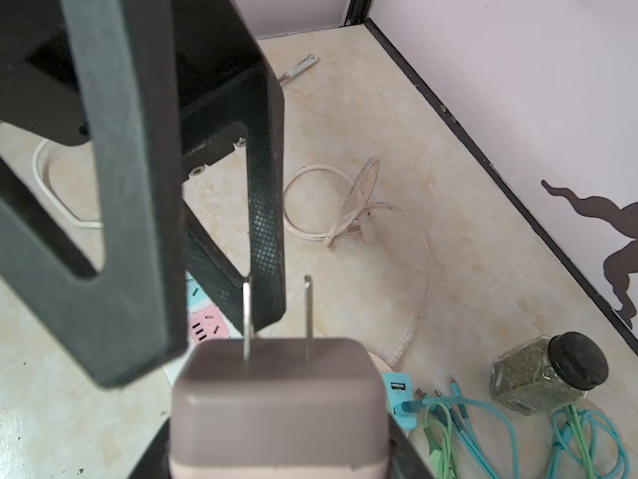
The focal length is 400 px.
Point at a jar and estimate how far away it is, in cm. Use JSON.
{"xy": [545, 374], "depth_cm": 34.6}
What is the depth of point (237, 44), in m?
0.12
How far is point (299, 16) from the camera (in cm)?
76.9
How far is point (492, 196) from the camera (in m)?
0.56
